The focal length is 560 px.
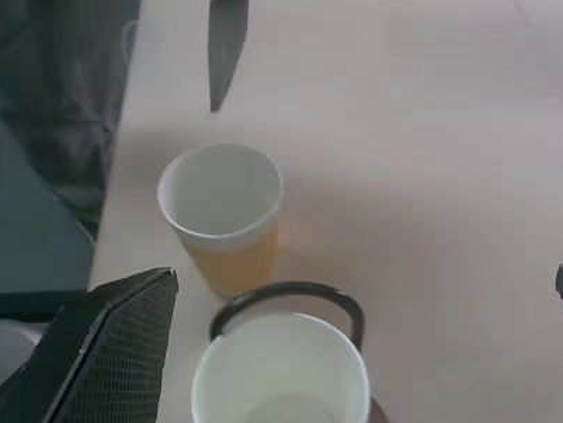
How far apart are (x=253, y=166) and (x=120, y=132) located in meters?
0.185

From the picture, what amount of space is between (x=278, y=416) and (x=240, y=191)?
14.5 cm

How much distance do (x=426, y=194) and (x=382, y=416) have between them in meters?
0.179

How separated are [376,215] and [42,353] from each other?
1.196 ft

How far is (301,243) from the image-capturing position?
40.8 centimetres

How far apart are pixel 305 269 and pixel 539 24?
0.374 meters

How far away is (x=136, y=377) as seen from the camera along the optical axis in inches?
3.25

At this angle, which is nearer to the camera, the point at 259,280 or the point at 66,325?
the point at 66,325

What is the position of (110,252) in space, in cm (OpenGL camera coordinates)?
(-12.4, -3.0, -41.1)

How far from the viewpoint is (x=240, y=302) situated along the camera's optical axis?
302 millimetres

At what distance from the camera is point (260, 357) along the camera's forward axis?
0.277m

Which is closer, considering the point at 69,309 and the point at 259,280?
the point at 69,309

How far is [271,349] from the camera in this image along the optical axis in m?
0.274

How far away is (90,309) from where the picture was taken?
0.257ft

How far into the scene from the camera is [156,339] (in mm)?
93

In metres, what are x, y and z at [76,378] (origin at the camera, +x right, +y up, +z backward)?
(-0.024, -0.020, -0.065)

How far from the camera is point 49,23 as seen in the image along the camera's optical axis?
262 millimetres

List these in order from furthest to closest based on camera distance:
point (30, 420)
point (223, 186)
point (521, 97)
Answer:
1. point (521, 97)
2. point (223, 186)
3. point (30, 420)

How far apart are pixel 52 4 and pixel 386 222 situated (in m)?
0.260

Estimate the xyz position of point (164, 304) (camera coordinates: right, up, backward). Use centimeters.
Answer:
(-2.0, -1.6, -9.8)

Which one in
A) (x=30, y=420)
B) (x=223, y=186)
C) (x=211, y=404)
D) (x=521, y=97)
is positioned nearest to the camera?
(x=30, y=420)

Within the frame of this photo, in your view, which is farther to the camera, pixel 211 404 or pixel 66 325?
pixel 211 404

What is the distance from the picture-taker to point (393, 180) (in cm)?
44.0
